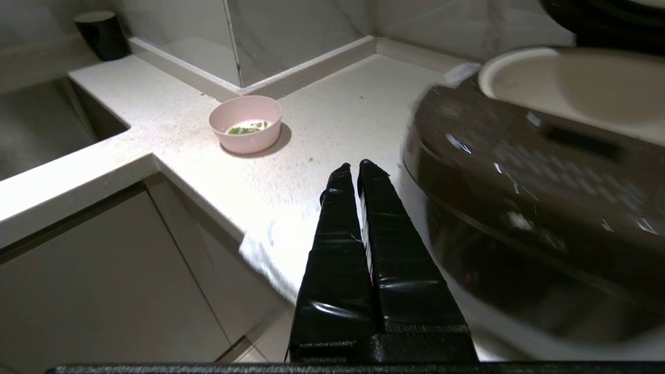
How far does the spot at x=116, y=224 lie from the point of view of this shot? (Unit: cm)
The spot at x=116, y=224 sits about 57.1 centimetres away.
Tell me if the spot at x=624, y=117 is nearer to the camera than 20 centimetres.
No.
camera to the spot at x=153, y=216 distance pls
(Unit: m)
Roughly 0.619 metres.
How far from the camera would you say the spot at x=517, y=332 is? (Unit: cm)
It's 26.9 centimetres away.
